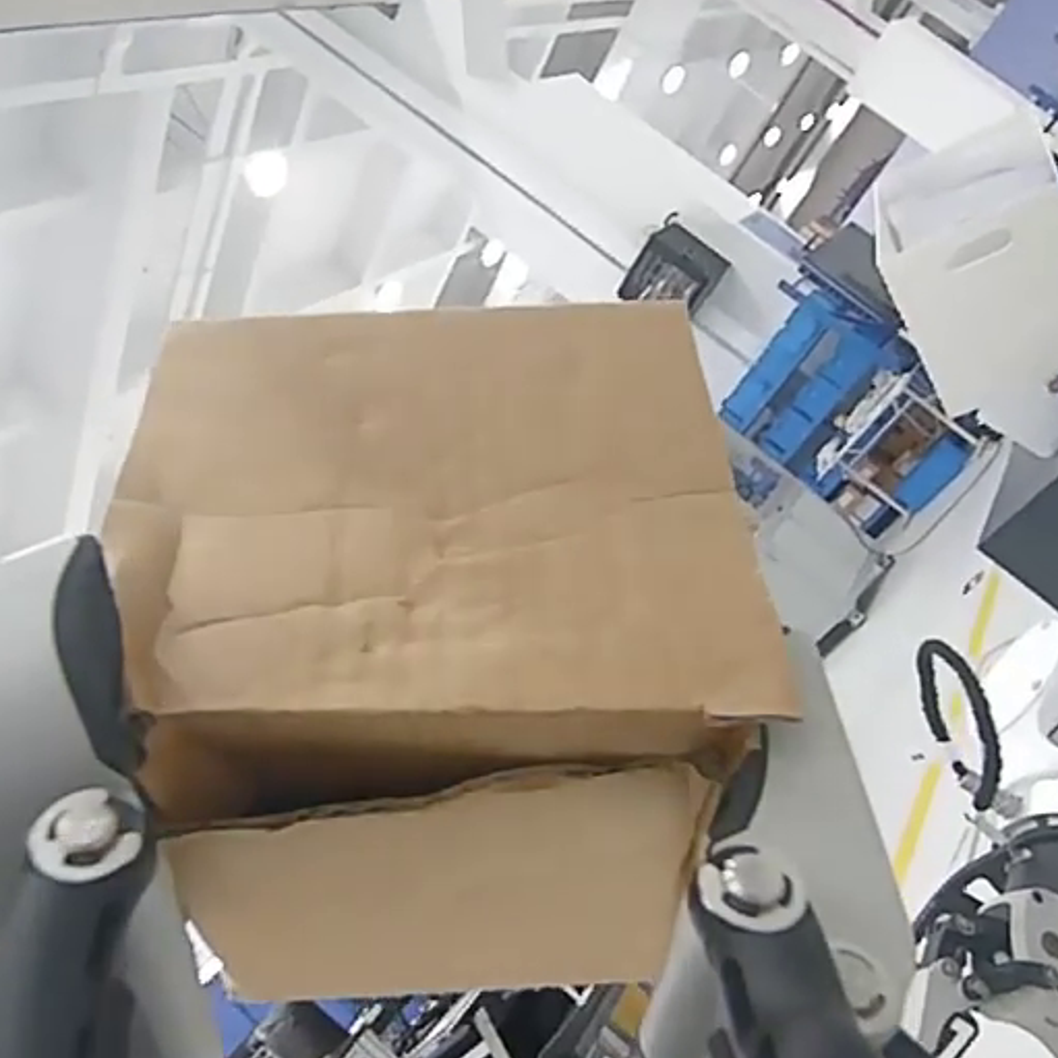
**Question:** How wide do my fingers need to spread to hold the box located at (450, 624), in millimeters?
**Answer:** 73 millimeters

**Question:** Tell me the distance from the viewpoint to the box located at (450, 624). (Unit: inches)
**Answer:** 4.4 inches

